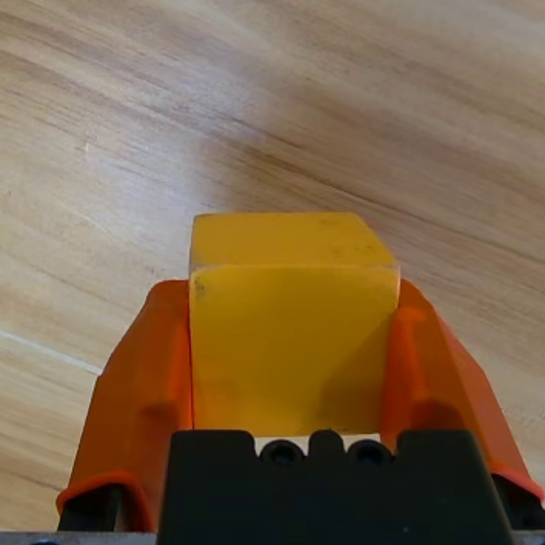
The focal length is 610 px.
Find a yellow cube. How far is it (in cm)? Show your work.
Position in the image: (293, 291)
Edges: (191, 324), (388, 324)
Apparent span = 388 − 191 = 197 px
Physical span ≈ 4.1 cm
Distance from the camera = focal length × physical span ÷ apparent span = 610 × 4.1 ÷ 197 = 12.7 cm
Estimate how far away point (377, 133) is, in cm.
18.6
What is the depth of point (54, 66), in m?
0.181
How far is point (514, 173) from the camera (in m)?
0.189
